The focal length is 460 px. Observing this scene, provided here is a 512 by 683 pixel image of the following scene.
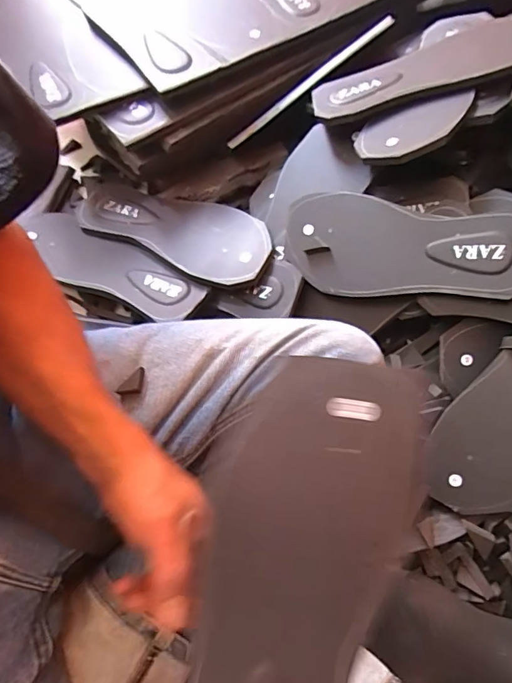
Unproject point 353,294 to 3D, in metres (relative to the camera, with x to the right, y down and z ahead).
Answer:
(0.104, -0.045, 0.474)

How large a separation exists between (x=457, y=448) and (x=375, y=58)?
43.3 centimetres

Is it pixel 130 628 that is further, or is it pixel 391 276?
pixel 391 276

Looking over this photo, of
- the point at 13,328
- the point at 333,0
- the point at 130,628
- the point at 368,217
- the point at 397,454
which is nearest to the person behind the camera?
the point at 397,454

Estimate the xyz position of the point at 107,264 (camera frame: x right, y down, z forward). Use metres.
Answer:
(-0.166, -0.085, 0.574)

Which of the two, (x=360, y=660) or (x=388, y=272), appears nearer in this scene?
(x=360, y=660)

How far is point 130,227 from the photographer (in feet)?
1.903

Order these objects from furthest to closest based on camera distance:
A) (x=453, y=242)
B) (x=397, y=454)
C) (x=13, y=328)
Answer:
1. (x=453, y=242)
2. (x=13, y=328)
3. (x=397, y=454)

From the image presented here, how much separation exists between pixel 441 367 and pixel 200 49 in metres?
0.454

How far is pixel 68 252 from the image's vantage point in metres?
0.587

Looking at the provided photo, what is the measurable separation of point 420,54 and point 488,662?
1.961ft

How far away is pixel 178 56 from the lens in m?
0.586

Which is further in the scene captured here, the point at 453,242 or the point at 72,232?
the point at 72,232

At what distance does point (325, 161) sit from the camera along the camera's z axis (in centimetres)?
55.3

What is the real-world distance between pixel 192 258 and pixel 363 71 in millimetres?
279

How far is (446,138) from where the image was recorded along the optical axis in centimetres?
43.7

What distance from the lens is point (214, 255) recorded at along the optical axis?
0.536m

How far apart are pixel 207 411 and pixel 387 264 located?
237 millimetres

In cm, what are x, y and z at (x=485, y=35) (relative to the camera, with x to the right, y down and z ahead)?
(24.6, -31.9, 49.5)

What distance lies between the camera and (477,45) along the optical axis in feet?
1.582

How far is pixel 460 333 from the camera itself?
439 mm

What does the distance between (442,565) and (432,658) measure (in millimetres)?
80

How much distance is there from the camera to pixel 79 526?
356 mm
